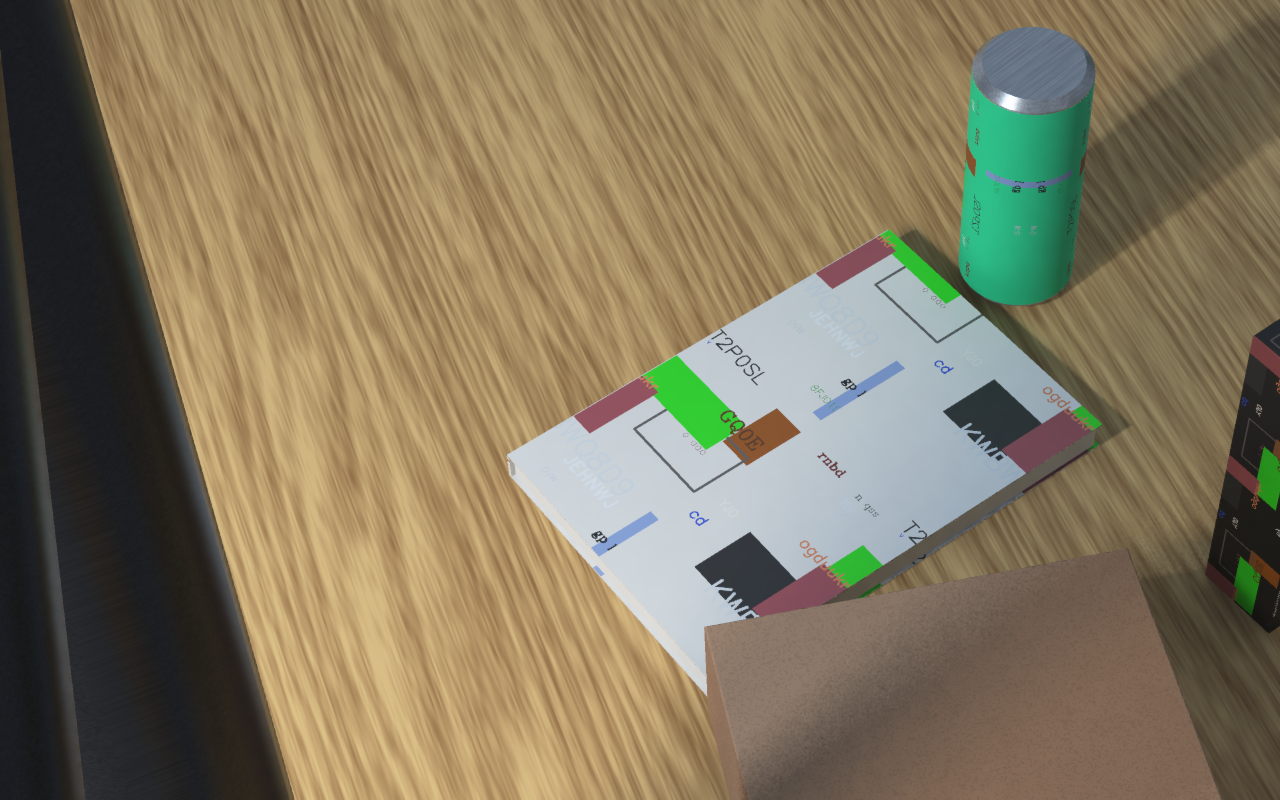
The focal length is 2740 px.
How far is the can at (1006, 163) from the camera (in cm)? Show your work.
Physical size ≈ 5.2 cm
Edges: (965, 159), (1083, 173)
Apparent size = √((1083 - 965)² + (173 - 159)²) = 119 px
Depth = focal length · physical size / apparent size = 2740 · 5.2 / 119 = 119.7 cm
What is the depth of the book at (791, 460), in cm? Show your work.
Physical size ≈ 21.8 cm
Edges: (602, 577), (1000, 331)
Apparent size = √((1000 - 602)² + (577 - 331)²) = 468 px
Depth = focal length · physical size / apparent size = 2740 · 21.8 / 468 = 127.6 cm
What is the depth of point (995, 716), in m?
1.060
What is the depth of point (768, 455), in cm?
120.5
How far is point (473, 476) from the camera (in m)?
1.224
